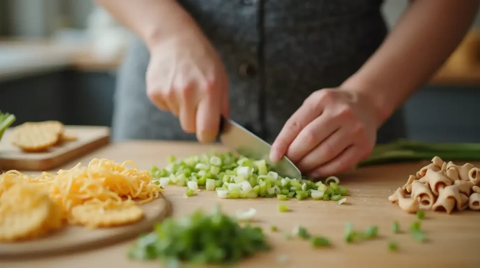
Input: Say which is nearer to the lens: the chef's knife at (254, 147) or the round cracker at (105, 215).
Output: the round cracker
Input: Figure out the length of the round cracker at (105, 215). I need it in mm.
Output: roughly 60 mm
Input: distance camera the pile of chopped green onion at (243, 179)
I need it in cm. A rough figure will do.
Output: roughly 79 cm
